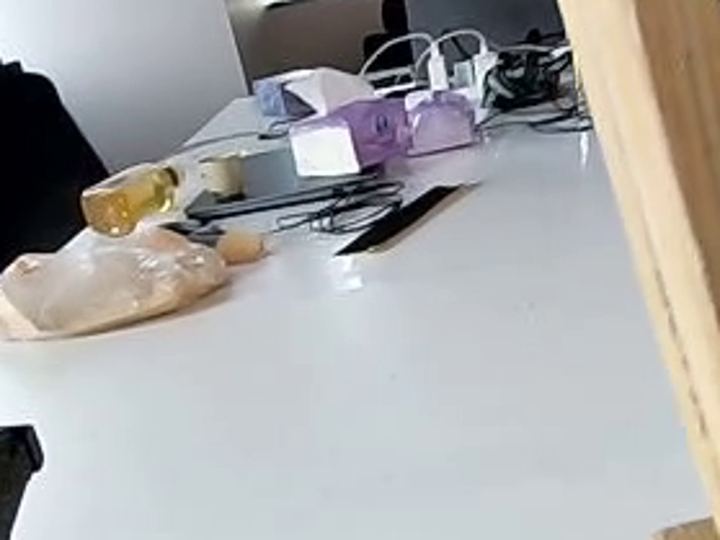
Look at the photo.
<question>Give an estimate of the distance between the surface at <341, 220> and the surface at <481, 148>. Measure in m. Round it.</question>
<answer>Approximately 0.32 metres.</answer>
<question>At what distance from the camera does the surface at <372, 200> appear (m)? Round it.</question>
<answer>Approximately 0.90 metres.</answer>
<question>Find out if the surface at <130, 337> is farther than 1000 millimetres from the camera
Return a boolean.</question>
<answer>False</answer>
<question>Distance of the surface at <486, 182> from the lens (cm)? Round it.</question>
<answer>Approximately 93 centimetres.</answer>
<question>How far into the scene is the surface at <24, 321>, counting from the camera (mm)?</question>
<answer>Approximately 661 millimetres.</answer>
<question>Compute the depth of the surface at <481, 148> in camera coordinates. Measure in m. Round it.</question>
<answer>Approximately 1.10 metres.</answer>
